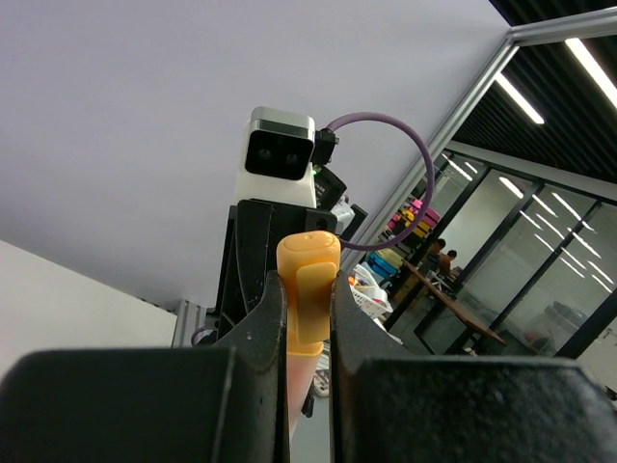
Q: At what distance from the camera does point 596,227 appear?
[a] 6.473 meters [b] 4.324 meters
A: b
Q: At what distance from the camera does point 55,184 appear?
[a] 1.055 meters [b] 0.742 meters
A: b
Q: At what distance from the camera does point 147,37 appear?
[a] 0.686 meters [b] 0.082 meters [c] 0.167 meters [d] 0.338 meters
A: a
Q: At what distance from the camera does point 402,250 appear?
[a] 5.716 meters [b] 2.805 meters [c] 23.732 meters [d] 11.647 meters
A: a
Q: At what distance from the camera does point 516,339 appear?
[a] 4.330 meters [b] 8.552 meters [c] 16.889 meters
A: a
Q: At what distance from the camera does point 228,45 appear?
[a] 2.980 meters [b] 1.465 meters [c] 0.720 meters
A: c
